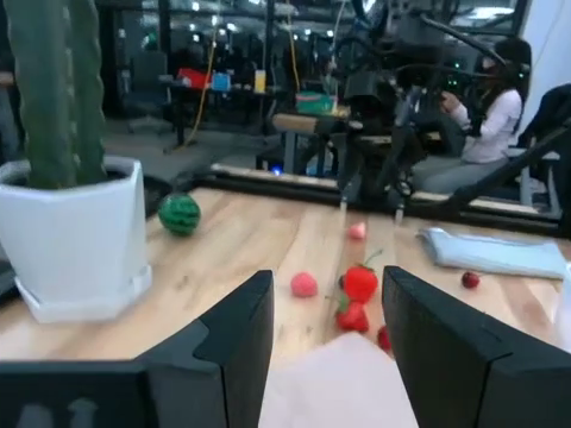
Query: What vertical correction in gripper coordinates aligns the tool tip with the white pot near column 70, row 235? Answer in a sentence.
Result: In the end effector's frame, the vertical correction needed to align with the white pot near column 70, row 235 is 7.7 cm down.
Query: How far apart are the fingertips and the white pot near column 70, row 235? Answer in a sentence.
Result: The white pot lies roughly 31.1 cm from the fingertips.
